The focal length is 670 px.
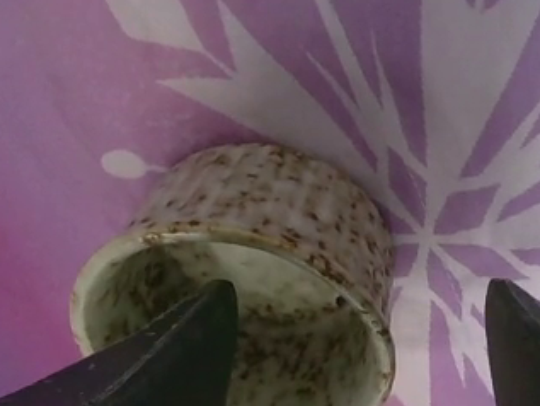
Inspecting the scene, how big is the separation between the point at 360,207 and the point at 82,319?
0.07m

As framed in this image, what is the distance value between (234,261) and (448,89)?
0.07 m

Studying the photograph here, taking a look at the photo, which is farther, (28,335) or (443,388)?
(28,335)

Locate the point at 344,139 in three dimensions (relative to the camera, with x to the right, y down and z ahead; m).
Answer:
(0.018, -0.015, 0.154)

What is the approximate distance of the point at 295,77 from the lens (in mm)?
148

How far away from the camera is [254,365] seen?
18.3 centimetres

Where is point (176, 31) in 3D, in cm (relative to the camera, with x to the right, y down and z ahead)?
(-2.0, -3.7, 15.0)

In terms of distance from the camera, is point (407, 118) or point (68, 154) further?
point (68, 154)

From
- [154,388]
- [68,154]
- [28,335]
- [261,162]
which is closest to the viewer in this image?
[154,388]

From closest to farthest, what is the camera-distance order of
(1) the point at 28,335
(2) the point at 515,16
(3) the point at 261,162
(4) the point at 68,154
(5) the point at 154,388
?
(5) the point at 154,388 < (2) the point at 515,16 < (3) the point at 261,162 < (4) the point at 68,154 < (1) the point at 28,335

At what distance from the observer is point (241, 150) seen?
0.16 m

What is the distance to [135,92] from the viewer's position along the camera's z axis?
6.34 inches

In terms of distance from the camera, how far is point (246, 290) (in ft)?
0.60

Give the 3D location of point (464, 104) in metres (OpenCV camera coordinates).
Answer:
(0.043, -0.022, 0.142)

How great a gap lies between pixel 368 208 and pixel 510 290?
0.04 m

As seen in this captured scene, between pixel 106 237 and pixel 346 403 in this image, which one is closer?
pixel 346 403

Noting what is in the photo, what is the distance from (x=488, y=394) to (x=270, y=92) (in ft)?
0.36

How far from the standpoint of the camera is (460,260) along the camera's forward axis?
16.6 cm

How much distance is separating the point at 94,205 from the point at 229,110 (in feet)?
0.16

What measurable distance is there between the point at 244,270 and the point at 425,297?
0.05 meters

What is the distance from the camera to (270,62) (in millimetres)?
148

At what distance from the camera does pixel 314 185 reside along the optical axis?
0.15 metres

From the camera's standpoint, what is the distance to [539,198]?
5.92 inches
